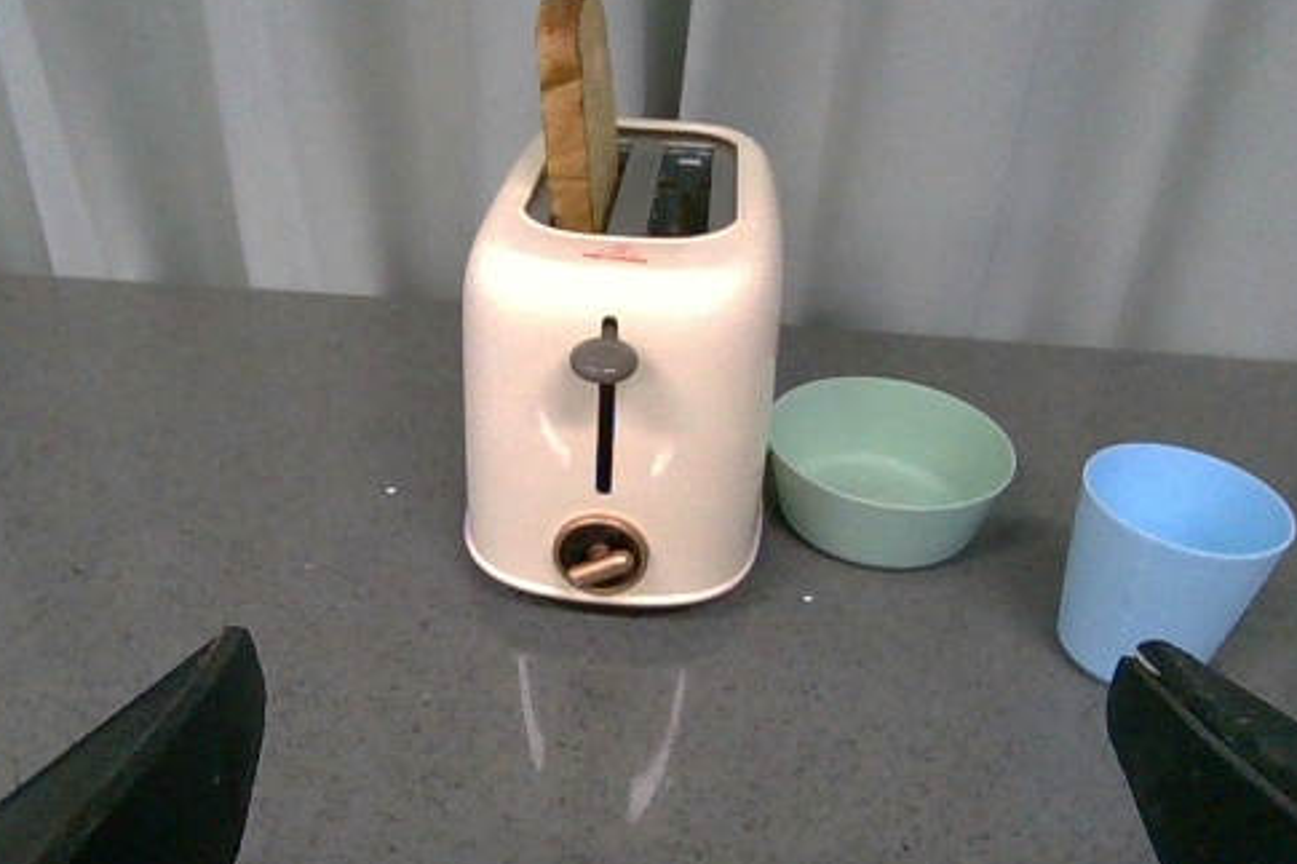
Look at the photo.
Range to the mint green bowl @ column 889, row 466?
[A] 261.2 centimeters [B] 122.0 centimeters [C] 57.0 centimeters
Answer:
[C]
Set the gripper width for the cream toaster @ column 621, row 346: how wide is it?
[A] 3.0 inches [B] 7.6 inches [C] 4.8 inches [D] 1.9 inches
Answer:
[C]
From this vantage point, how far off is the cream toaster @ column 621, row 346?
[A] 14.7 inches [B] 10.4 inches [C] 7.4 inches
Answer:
[A]
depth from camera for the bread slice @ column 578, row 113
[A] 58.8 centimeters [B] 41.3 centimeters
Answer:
[B]
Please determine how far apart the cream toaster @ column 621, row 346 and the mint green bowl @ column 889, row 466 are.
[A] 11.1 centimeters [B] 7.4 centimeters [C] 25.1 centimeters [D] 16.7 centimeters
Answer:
[C]
